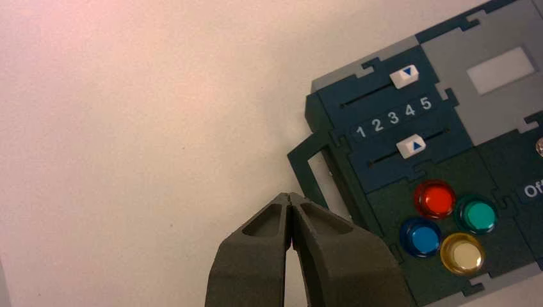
**Give the depth of the spot at pixel [426, 114] relative to the camera. A rough figure will do. Tell me briefly.**
Roughly 9 inches.

**depth from camera for the blue button at [424, 239]
A rough figure will do. Tell me briefly.**
It's roughly 9 inches from the lens.

**From where this photo was taken, how far away is the yellow button at [464, 254]? A rough figure will do. Tell me briefly.**
8 inches, roughly.

**So is the top slider at [404, 77] further from the camera than 20 inches, would you say? (Y/N)**
N

**Looking at this photo, would you say the bottom slider at [411, 146] is nearer to the camera than the spot at pixel [311, 22]? (Y/N)**
Y

